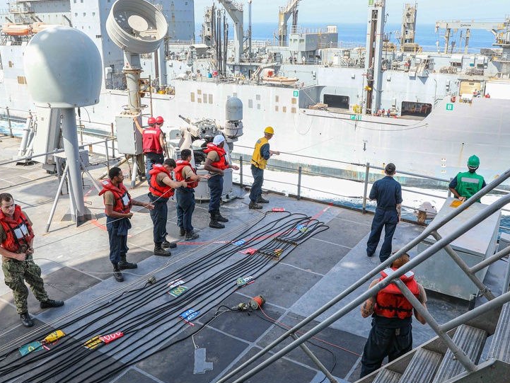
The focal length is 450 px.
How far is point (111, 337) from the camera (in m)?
5.082
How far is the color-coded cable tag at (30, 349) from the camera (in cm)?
487.5
